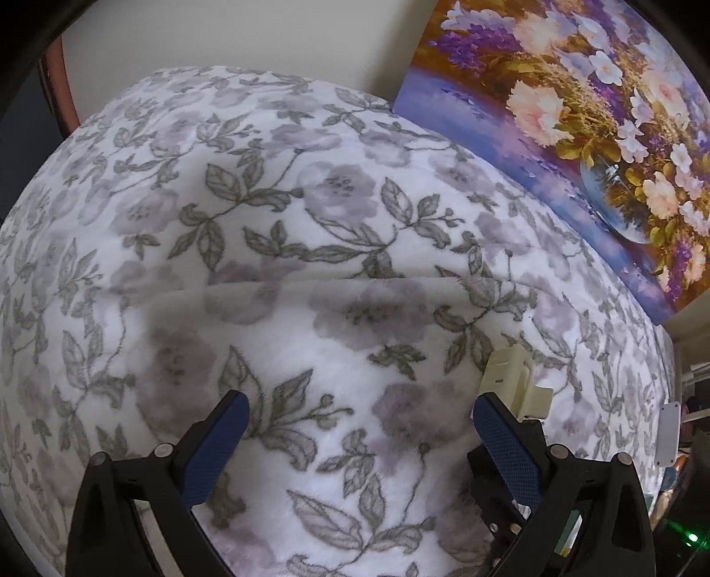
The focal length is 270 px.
For this image, determine the depth of point (249, 508). Tell me briefly.

Looks like 4.6 inches.

Quick check: how far is point (289, 353) from the cream housing at (517, 379)? Tell me briefly.

Approximately 5.5 inches.

Give an estimate of the distance between point (411, 140) and point (517, 311). Tell me briefly.

Estimated: 7.9 inches.

Which is nearer to us in this shot, point (411, 140) or the cream housing at (517, 379)? Tell me briefly.

Going with the cream housing at (517, 379).

Tell me how far it is between point (249, 508) and point (468, 297). Tell me briefly.

Roughly 7.7 inches.

